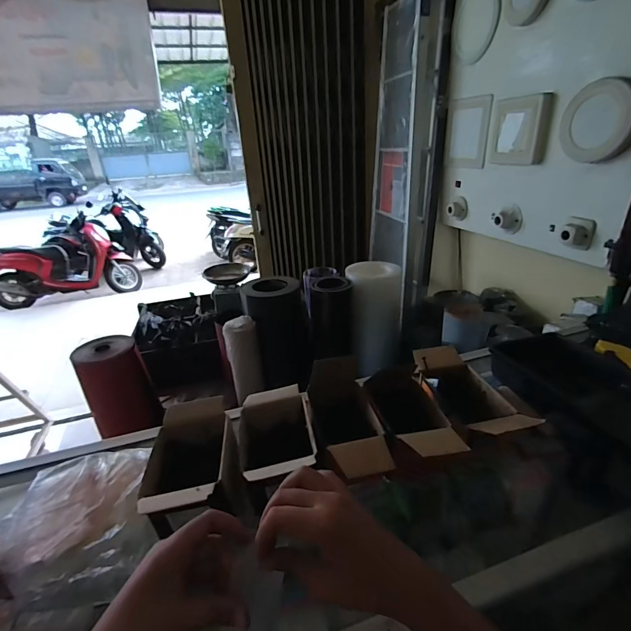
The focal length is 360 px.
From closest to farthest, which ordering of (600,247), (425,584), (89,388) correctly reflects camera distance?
(425,584)
(600,247)
(89,388)

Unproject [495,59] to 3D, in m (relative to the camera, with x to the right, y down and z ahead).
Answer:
(0.678, -0.967, 1.366)

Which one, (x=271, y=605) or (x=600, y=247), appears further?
(x=600, y=247)

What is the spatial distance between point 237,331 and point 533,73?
135.7cm

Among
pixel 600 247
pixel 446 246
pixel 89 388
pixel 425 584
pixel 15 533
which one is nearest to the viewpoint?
pixel 425 584

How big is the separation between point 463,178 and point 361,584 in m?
1.687

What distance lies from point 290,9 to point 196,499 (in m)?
2.696

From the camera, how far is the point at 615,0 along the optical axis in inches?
37.73

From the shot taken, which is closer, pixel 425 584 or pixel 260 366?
pixel 425 584

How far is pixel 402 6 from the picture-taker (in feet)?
5.440

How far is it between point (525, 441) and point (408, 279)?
4.812 feet

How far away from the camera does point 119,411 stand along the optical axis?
1449 millimetres

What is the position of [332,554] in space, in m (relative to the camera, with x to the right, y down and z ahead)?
(0.013, 0.179, 0.270)

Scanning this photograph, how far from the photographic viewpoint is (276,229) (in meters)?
2.499

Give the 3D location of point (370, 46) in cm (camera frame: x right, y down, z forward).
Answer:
(34.6, -170.5, 229.2)

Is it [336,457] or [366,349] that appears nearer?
[336,457]

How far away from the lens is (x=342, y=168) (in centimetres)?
258.2

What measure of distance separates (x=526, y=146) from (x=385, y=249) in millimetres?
935

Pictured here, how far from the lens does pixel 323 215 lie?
2643mm

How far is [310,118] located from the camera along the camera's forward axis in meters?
2.388

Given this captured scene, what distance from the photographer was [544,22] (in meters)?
1.157

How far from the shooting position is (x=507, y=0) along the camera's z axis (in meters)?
1.263

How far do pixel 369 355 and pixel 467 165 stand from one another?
3.062 ft
